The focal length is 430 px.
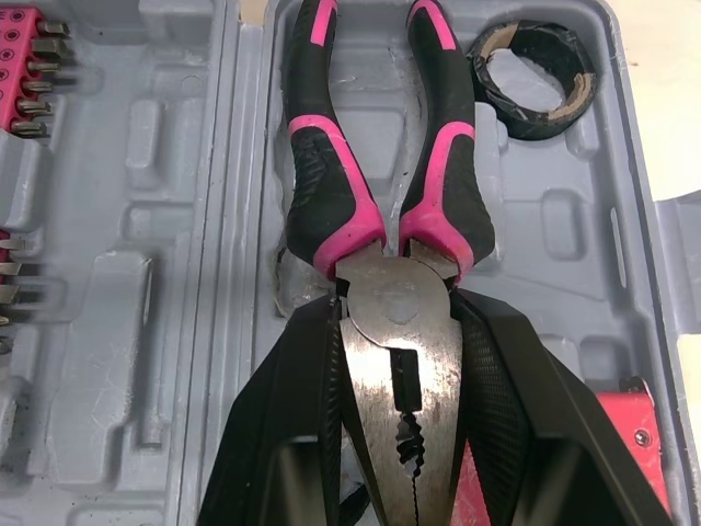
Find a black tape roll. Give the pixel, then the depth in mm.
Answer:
(533, 80), 155 mm

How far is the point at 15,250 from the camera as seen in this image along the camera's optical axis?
129 millimetres

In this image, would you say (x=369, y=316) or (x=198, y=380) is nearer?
(x=369, y=316)

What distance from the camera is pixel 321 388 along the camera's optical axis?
63 mm

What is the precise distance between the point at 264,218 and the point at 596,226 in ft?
0.367

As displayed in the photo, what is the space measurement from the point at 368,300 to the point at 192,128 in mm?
105

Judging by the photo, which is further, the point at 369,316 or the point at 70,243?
the point at 70,243

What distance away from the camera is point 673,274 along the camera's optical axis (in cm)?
13.3

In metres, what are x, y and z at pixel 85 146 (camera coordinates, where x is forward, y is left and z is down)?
(0.147, 0.092, -0.041)

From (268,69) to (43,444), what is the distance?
13.1 cm

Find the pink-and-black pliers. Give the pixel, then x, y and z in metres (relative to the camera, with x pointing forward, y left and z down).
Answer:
[360, 227], at (0.095, -0.002, -0.008)

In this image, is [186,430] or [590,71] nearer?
[186,430]

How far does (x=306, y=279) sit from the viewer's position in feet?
0.424

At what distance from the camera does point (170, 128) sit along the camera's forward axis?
0.152 meters

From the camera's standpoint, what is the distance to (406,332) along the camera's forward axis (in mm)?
81

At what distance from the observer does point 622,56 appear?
0.149 metres

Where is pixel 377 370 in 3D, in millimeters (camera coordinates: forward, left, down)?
(78, -5, 19)

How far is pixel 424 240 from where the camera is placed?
98 millimetres

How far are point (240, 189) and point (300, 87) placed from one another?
0.116 feet
